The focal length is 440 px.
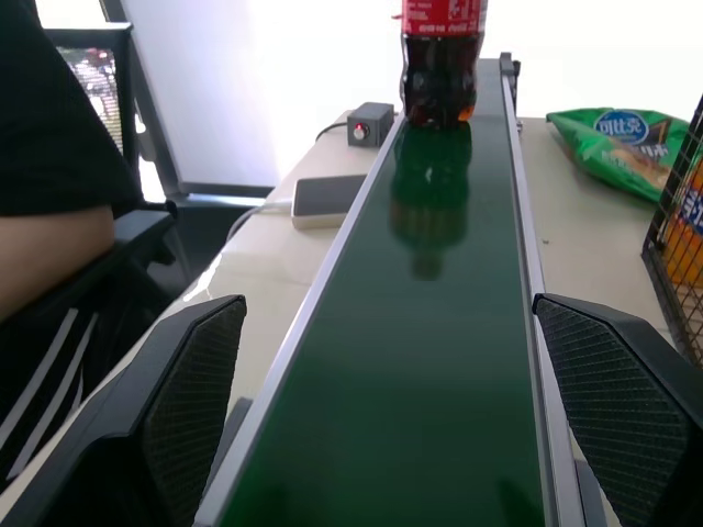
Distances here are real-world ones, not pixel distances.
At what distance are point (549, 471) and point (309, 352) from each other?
0.273 ft

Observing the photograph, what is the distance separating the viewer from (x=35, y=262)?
454 mm

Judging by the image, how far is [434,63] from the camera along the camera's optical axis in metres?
0.302

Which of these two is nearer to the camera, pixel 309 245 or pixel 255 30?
pixel 309 245

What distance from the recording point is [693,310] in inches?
10.84

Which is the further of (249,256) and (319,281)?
(249,256)

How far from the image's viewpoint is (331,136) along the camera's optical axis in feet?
1.995

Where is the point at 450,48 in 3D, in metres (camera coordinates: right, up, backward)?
(0.069, 0.149, -0.295)

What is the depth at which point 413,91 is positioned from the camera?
1.060ft

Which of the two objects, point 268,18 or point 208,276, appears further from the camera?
point 268,18

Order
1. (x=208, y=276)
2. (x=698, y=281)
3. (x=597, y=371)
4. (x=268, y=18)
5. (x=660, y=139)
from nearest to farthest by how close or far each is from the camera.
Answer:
(x=597, y=371), (x=698, y=281), (x=208, y=276), (x=660, y=139), (x=268, y=18)

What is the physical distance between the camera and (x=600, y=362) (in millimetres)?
77

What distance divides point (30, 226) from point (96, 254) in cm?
10.0

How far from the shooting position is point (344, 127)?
63.4 cm

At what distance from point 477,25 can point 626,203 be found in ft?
0.760

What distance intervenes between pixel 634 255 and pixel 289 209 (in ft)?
0.997

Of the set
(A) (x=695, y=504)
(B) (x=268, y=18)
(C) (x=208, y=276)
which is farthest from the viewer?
(B) (x=268, y=18)

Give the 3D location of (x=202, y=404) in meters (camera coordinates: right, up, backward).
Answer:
(-0.026, -0.024, -0.075)

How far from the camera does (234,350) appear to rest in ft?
0.314

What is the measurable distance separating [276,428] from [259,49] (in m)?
0.946

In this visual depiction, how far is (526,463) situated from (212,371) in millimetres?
89

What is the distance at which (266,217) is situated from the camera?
42.8cm

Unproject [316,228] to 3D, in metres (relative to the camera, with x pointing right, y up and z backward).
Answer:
(-0.031, 0.033, -0.399)
